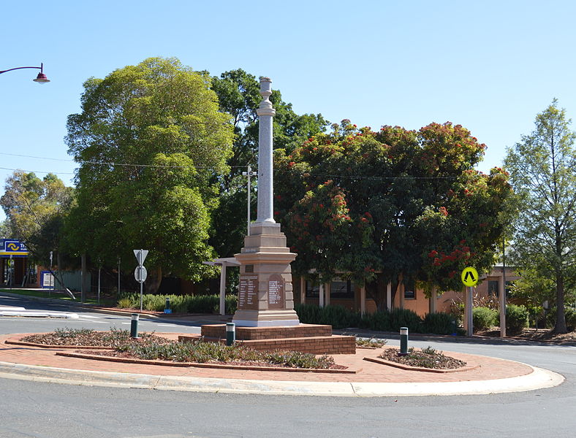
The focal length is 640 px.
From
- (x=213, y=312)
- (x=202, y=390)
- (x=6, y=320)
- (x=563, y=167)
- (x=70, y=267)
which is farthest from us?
(x=70, y=267)

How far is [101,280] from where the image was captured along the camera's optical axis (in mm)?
57906

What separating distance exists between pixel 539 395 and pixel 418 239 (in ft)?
59.1

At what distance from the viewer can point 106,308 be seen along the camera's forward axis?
3675cm

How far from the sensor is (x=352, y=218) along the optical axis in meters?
28.8

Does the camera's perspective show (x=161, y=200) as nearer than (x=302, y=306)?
No

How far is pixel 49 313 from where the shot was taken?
93.7 feet

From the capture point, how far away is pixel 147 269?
4012 cm

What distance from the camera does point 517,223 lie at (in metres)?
28.7

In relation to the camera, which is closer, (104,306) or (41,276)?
(104,306)

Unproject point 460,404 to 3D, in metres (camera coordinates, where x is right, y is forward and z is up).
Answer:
(2.82, 10.44, -3.04)

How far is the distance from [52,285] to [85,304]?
17642 millimetres

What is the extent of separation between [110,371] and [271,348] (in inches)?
178

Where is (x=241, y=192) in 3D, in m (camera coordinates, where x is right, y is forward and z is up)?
(-3.17, 43.66, 1.82)

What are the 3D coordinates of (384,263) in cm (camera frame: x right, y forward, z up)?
(427, 2841, -200)

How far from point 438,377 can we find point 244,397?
4.72 meters

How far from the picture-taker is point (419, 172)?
30484mm

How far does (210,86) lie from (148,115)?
8.05m

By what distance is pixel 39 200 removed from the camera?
64562mm

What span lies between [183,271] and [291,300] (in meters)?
23.4

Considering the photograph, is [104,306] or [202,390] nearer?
[202,390]

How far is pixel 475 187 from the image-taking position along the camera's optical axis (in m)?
29.2

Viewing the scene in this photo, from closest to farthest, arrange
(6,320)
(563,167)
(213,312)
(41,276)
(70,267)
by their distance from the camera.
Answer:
1. (6,320)
2. (563,167)
3. (213,312)
4. (70,267)
5. (41,276)
